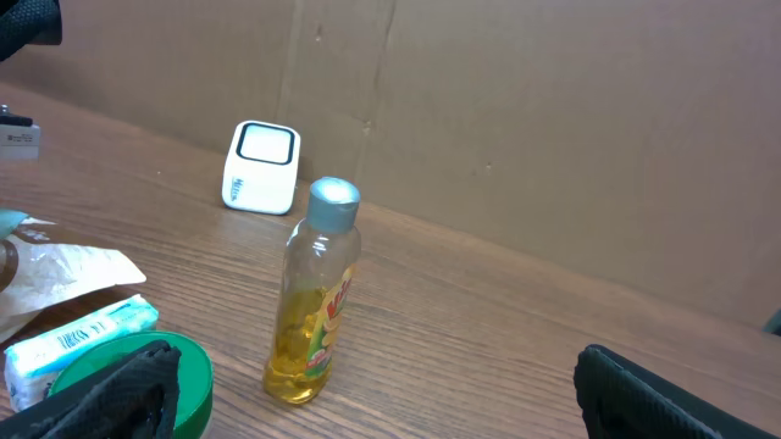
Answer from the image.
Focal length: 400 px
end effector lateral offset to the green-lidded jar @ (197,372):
9 centimetres to the left
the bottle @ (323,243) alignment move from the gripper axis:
4 centimetres to the left; 4 centimetres down
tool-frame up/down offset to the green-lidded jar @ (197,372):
8 centimetres down
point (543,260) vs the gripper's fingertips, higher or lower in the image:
higher
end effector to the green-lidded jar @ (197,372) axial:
7 centimetres
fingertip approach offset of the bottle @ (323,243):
14 centimetres
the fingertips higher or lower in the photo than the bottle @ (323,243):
lower
